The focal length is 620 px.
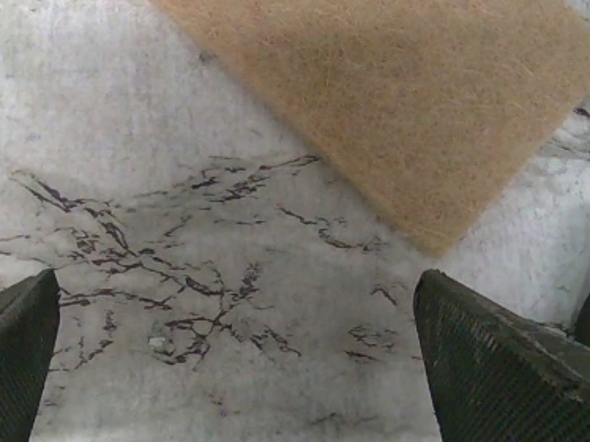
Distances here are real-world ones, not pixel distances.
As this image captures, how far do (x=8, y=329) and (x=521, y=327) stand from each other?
0.310 ft

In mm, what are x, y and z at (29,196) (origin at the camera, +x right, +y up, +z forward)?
(-79, 7, 178)

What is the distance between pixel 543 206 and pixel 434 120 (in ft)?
0.145

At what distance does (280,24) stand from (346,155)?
47 millimetres

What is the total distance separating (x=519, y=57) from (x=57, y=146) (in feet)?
0.491

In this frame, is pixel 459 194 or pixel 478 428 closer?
pixel 478 428

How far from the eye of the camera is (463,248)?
0.194 metres

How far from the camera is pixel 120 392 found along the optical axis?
0.168m

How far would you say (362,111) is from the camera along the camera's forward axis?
194 mm

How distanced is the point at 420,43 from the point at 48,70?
0.389 feet

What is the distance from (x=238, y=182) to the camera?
18.8 cm

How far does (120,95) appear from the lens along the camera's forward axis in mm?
189

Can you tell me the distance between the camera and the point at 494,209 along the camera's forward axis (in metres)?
0.198

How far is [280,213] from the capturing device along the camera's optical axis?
188 millimetres

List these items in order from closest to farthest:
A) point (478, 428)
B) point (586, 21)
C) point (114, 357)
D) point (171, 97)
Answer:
point (478, 428), point (114, 357), point (171, 97), point (586, 21)

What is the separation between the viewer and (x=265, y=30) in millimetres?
196

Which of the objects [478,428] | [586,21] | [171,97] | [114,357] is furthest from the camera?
[586,21]

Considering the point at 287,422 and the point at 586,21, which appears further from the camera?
the point at 586,21

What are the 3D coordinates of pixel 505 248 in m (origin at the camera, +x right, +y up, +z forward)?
(0.064, -0.008, 0.196)

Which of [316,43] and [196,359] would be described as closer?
[196,359]

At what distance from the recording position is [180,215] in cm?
18.3

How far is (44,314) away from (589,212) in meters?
0.166

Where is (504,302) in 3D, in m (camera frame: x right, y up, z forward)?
(0.063, -0.024, 0.192)
